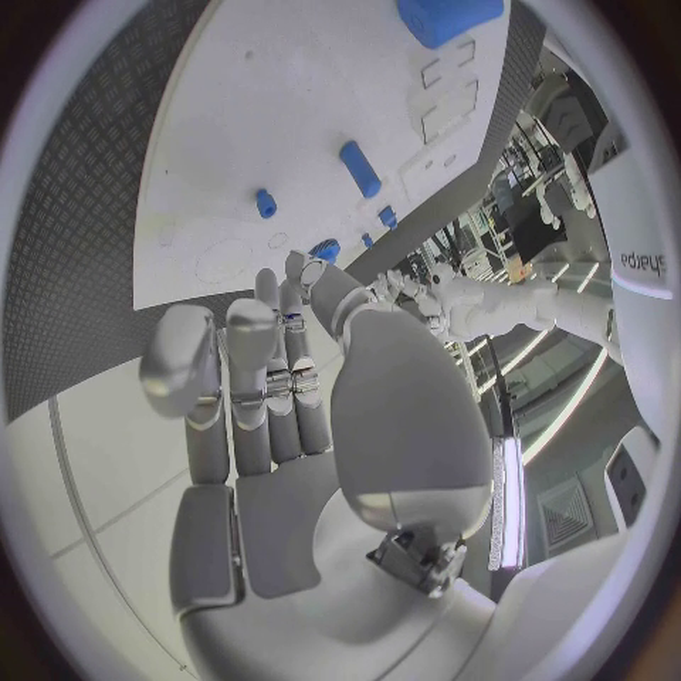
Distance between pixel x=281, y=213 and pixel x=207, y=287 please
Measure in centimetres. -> Roughly 11.6 centimetres in a straight line.
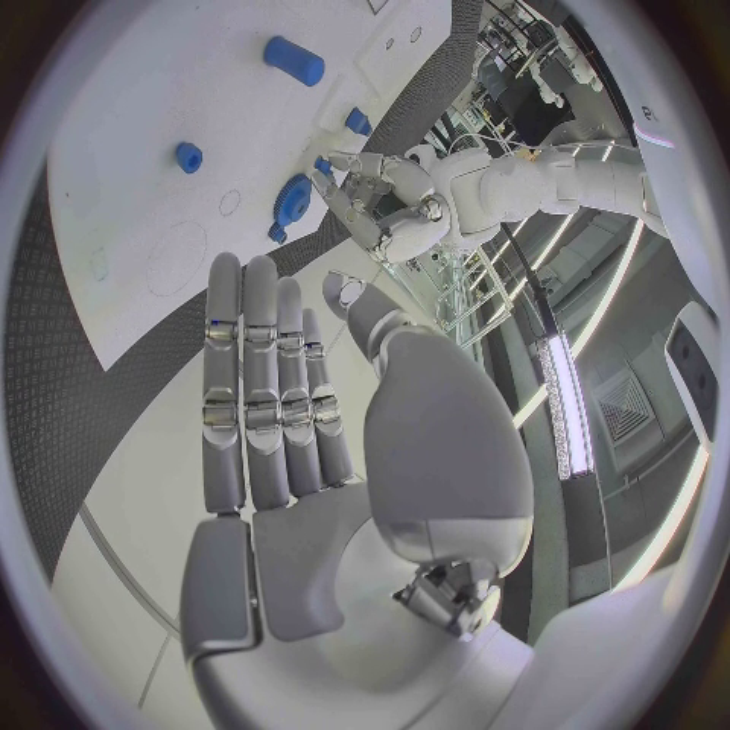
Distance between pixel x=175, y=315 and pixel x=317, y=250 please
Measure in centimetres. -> Roughly 40.7 centimetres in a straight line.
